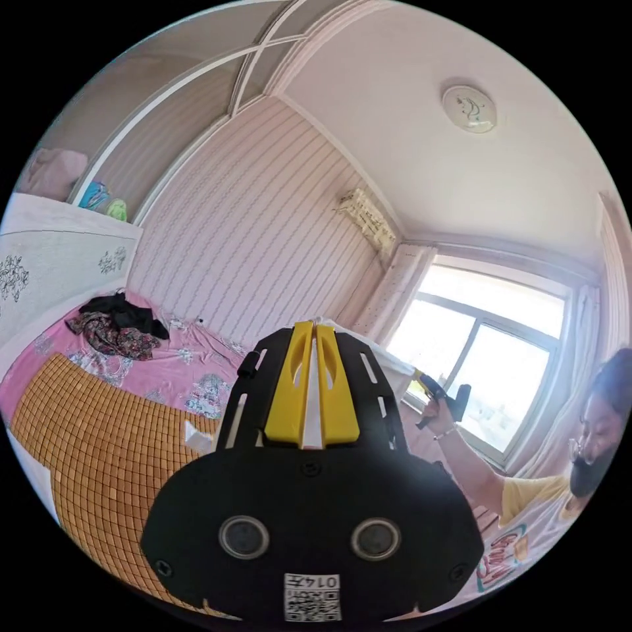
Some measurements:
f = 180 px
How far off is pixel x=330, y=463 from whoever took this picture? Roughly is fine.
2 inches.
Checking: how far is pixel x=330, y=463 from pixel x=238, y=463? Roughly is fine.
1 inch.
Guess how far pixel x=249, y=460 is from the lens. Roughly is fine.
2 inches.
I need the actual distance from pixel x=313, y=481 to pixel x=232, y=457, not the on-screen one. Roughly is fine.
1 inch.
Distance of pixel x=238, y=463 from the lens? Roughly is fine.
2 inches.
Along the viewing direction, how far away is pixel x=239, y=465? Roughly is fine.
2 inches.
